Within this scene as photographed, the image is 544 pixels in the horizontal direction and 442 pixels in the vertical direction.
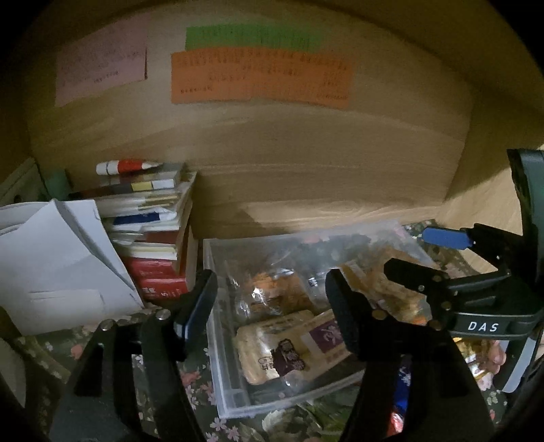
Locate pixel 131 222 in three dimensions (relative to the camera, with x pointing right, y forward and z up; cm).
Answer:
(-11.4, 14.2, -0.2)

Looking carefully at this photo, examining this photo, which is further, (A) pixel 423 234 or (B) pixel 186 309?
(A) pixel 423 234

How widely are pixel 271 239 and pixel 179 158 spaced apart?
144 mm

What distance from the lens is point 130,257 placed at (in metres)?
0.17

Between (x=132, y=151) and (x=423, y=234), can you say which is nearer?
(x=423, y=234)

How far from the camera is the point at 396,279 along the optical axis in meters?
0.13

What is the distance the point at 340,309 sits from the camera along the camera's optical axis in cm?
9.0

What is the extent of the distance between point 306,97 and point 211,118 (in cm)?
10.9

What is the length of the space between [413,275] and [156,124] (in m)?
0.28

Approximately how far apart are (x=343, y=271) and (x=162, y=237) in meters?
0.20

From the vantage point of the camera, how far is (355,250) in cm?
30.9

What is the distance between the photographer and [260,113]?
8.31 inches

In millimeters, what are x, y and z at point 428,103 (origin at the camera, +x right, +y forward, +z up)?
(246, 220, 183)

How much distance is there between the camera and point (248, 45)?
0.16 metres

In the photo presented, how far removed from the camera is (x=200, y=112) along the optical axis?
0.20m

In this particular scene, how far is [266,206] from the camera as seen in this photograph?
28.8cm

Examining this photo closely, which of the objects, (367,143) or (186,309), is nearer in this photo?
(186,309)

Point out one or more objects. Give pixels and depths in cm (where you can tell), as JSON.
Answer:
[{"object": "wooden wall", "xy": [305, 153], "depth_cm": 25.1}, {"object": "orange-brown packet", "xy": [278, 288], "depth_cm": 19.7}, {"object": "clear plastic box", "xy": [220, 340]}]
